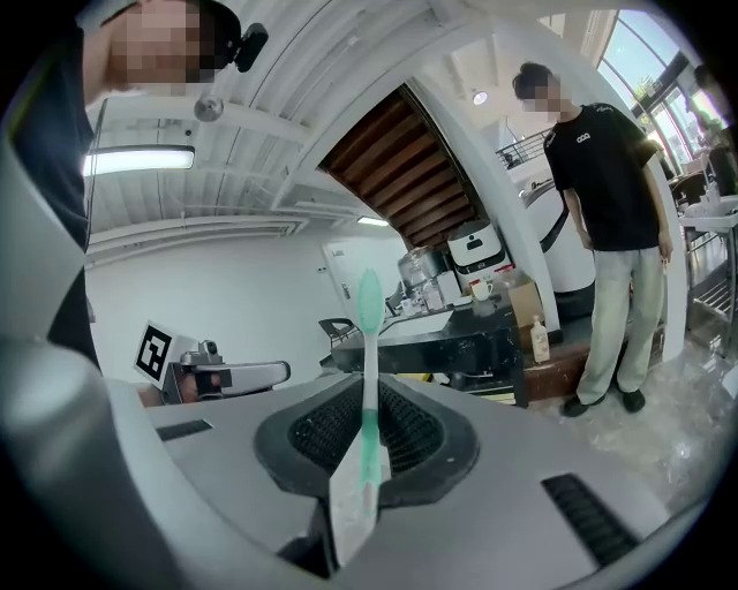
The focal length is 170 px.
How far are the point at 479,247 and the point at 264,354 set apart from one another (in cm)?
290.8

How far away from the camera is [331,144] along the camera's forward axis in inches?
56.84

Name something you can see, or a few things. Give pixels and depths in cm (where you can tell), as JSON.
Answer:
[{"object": "green-and-white toothbrush", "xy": [367, 380]}, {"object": "cup", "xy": [481, 287], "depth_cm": 81.2}]

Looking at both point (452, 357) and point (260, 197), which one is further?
point (260, 197)

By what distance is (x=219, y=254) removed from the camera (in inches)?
79.19

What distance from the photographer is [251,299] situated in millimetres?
2198

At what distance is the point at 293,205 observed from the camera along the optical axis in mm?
2263

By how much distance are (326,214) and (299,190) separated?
718mm

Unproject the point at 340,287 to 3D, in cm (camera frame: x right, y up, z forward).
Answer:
(-57.8, 6.7, 334.6)

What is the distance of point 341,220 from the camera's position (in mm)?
3372

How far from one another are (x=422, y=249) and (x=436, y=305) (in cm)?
126.4

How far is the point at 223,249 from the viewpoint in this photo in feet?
6.75

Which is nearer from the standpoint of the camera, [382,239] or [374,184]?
[374,184]

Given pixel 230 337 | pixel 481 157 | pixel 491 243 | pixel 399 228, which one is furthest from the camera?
pixel 399 228

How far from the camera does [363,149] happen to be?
1690 mm

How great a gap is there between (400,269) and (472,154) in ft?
4.89

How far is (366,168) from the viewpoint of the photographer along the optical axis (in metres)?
1.89

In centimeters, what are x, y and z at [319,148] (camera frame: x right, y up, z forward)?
(-51.0, 144.5, 143.5)
